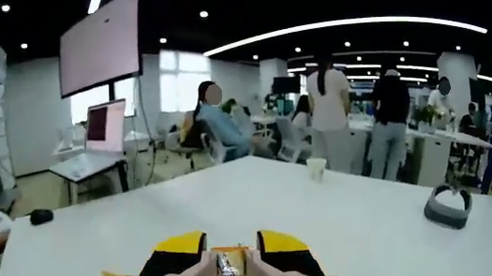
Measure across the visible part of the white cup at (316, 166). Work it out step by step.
Physical span ≈ 8.8 cm
Opposite edges: (316, 157), (316, 181)
Span in the image = 181 - 157 = 24 px
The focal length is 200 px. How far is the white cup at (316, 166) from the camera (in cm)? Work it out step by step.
Depth = focal length · physical span / span in the image = 200 · 8.8 / 24 = 73.3 cm
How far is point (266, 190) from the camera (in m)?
0.659
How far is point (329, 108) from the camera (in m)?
1.560
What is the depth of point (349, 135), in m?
1.582
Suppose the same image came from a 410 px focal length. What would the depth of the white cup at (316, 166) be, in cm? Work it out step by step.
Depth = focal length · physical span / span in the image = 410 · 8.8 / 24 = 150.3 cm
